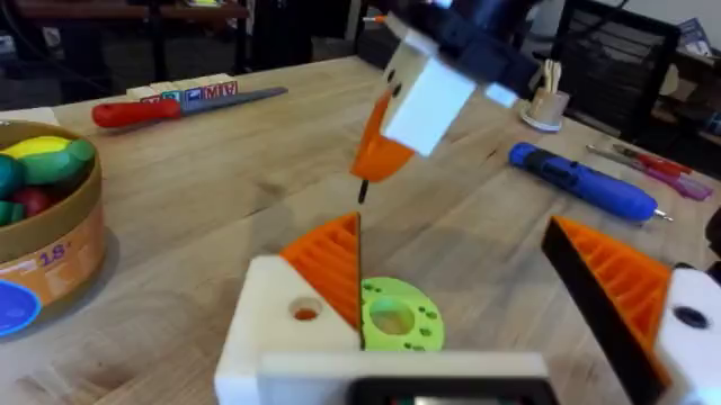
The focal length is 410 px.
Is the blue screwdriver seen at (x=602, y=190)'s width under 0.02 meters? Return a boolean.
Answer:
False
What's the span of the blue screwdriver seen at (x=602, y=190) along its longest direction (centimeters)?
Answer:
Approximately 25.0 centimeters.
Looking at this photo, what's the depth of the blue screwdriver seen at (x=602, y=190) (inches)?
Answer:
Approximately 22.5 inches.
